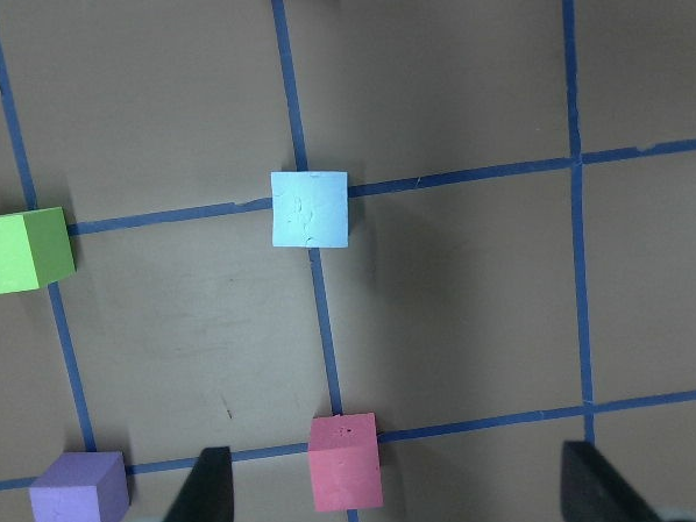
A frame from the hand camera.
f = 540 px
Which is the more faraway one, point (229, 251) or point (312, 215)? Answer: point (229, 251)
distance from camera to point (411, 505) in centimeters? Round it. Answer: 53cm
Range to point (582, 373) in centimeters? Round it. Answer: 51cm
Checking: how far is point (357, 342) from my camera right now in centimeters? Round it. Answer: 50cm
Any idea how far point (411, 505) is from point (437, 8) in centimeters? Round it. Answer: 46cm
